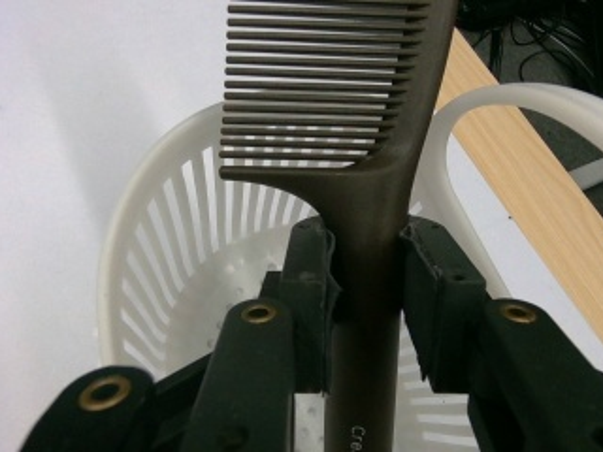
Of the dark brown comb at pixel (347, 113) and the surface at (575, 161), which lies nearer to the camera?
dark brown comb at pixel (347, 113)
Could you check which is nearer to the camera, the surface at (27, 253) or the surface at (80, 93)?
surface at (27, 253)
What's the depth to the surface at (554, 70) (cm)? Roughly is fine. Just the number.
135
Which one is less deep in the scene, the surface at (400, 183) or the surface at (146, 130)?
surface at (400, 183)
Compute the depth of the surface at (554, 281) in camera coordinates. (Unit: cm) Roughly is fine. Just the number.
22
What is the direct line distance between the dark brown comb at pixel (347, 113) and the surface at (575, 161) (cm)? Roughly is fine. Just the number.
142
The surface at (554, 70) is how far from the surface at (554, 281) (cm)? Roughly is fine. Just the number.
146
